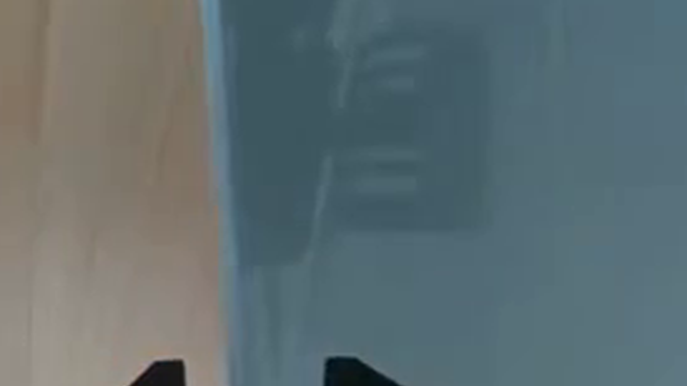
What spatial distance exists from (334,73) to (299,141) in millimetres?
11

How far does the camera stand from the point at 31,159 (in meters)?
0.12

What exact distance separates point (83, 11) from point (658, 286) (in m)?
0.10

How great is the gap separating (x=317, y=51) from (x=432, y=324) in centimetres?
4.7

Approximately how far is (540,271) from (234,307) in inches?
1.90

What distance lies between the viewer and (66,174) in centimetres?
12.3

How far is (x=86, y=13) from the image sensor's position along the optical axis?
11.9 centimetres

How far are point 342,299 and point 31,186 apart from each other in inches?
2.09

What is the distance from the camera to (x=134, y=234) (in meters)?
0.13

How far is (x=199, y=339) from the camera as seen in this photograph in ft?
0.43

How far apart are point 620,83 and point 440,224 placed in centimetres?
3.2

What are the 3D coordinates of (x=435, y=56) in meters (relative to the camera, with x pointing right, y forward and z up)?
(0.012, 0.127, 0.020)

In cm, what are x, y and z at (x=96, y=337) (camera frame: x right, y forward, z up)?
(-4.1, 13.1, -2.4)

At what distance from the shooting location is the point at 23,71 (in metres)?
0.12

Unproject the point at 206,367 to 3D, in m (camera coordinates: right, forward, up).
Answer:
(-0.023, 0.133, -0.029)

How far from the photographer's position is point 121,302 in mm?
130

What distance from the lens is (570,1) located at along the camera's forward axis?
129 mm

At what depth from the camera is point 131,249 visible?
128 mm
